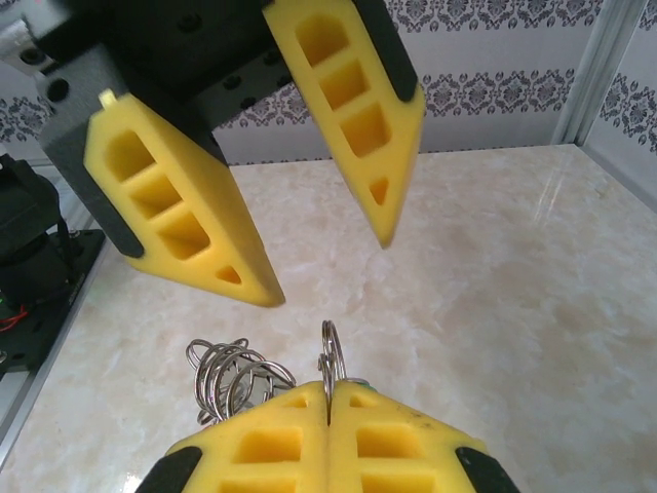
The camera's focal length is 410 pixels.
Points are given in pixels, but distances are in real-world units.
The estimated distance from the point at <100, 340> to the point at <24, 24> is 14 in.
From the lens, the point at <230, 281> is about 4 in away.
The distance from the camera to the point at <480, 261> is 18 in.
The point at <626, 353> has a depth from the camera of 14 in.
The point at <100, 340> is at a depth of 15 in.
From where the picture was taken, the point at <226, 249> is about 4 in away.
